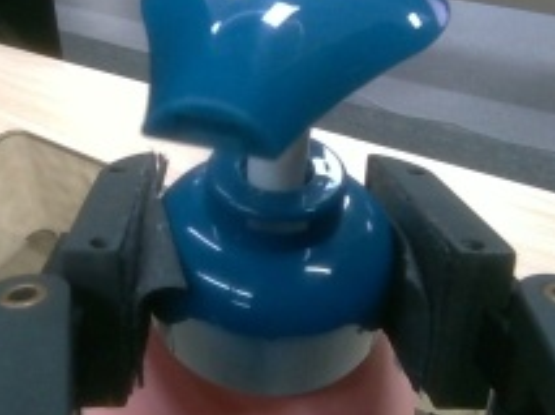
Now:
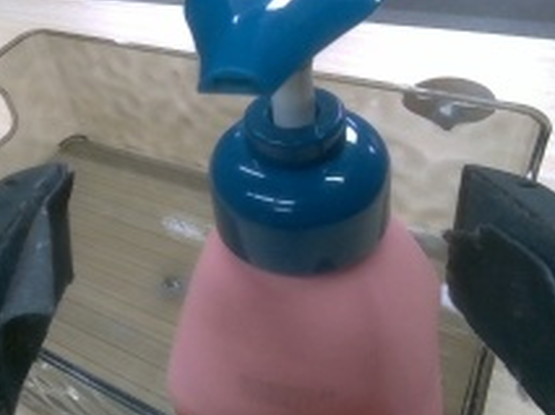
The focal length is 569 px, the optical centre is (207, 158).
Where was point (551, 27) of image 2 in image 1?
[512, 109]
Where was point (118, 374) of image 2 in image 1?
out of view
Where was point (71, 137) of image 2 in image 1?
[39, 231]
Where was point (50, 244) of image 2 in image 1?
on the gripper
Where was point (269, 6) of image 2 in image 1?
moved
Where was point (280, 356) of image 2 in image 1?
out of view
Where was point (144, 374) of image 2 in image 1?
out of view
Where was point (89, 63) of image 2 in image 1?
[67, 172]
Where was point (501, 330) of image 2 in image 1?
on the gripper
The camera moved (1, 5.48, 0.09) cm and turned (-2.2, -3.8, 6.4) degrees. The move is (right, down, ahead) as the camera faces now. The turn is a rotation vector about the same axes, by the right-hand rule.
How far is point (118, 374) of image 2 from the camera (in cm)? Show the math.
Match in image 1: out of view, so can't triangulate
Depth ≈ 23.4 cm
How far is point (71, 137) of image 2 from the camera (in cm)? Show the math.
Match in image 1: (39, 231)
Lens distortion: small
Corrected for the turn = (39, 231) rotated by (2.2, 3.8, -6.4) degrees = (88, 224)
Disparity in y = 224 − 137 = 87 px
Pixels from centre = 224 − 158 = 66 px
Depth = (focal length × move down − pixels from centre × move ahead) ÷ disparity = (569 × 5.48 − 66 × 0.09) ÷ 87 = (3118.12 − 5.94) ÷ 87 = 3112.18 ÷ 87 = 35.8 cm
